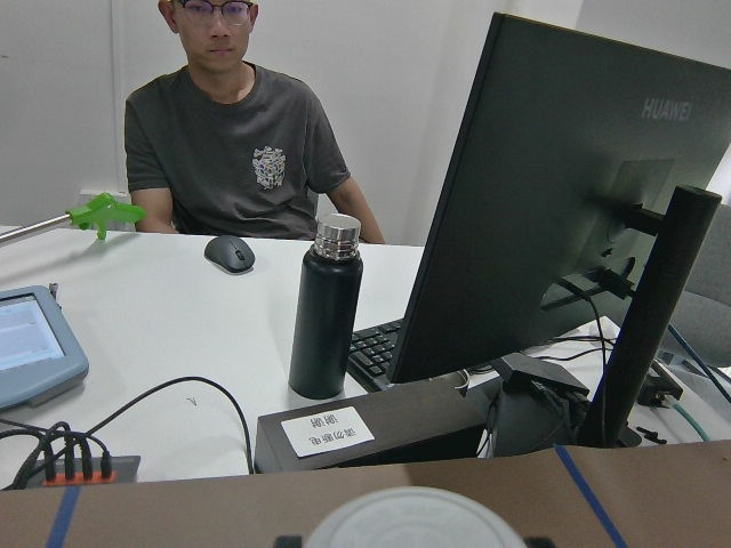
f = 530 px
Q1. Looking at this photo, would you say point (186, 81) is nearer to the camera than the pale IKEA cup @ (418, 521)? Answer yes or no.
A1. no

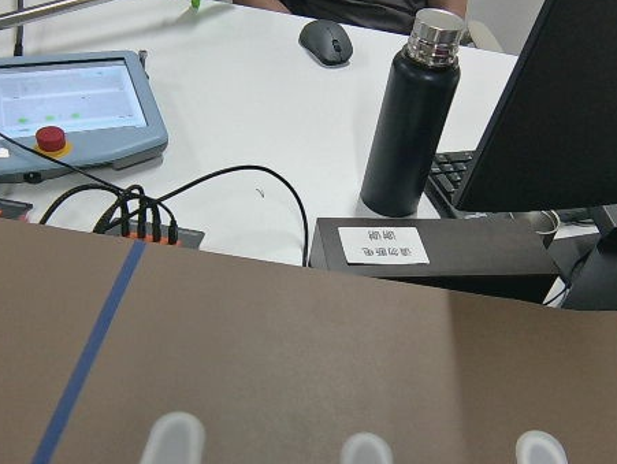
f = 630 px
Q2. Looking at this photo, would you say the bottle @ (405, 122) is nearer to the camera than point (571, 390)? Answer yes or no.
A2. no

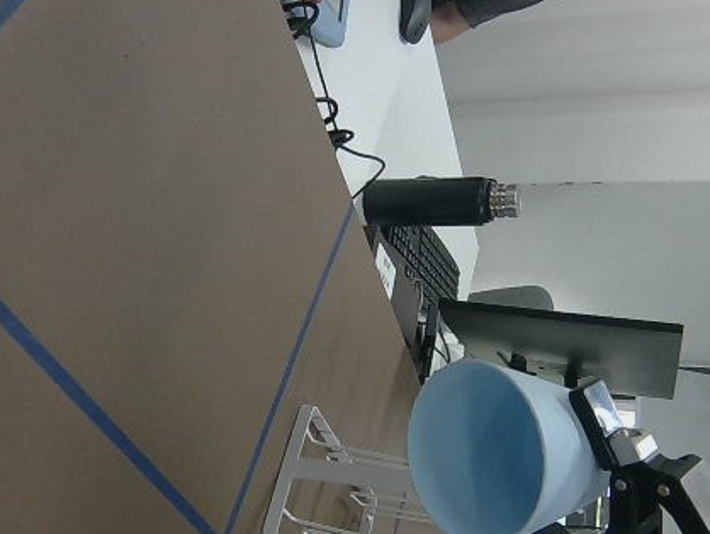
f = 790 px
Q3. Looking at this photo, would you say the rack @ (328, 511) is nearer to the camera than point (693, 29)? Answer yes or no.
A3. yes

